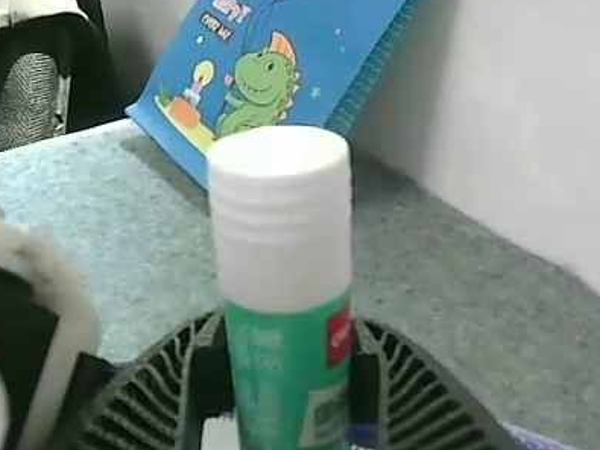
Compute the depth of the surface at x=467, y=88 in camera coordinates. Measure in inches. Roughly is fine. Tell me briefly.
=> The distance from the camera to the surface at x=467, y=88 is 20 inches.
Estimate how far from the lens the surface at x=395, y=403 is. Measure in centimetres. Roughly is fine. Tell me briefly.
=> The surface at x=395, y=403 sits 10 centimetres from the camera.
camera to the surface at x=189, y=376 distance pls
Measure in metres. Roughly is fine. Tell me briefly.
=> The surface at x=189, y=376 lies at roughly 0.11 metres from the camera.
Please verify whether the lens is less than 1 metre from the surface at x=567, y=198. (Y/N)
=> Y
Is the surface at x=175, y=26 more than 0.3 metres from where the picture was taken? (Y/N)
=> Y
